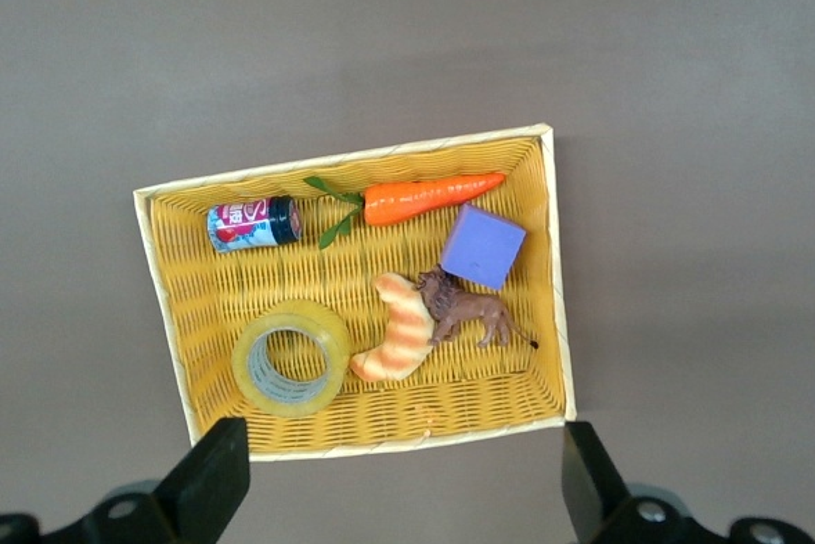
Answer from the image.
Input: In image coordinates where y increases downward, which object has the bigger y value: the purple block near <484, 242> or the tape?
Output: the tape
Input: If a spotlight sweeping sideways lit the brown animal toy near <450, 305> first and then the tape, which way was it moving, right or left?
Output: left
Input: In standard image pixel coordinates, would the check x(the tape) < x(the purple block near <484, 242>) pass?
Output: yes
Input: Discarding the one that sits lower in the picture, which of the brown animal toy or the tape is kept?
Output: the brown animal toy
